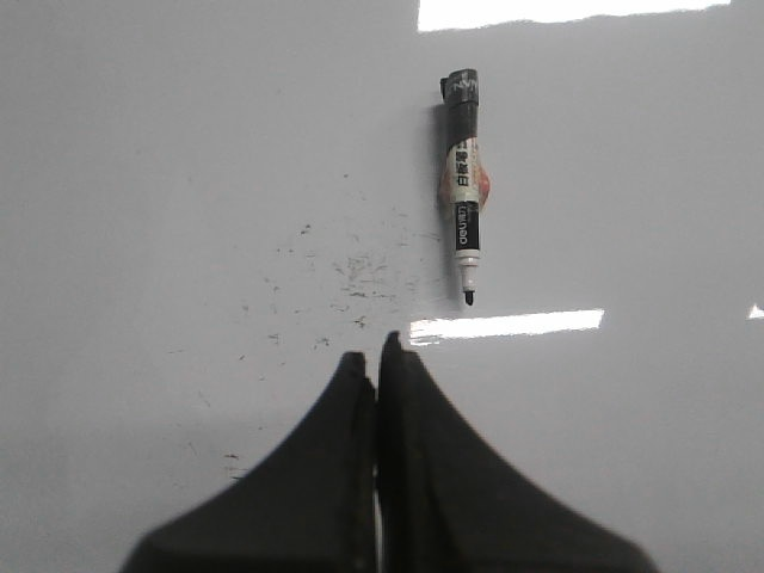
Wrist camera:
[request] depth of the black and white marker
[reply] approximately 339mm
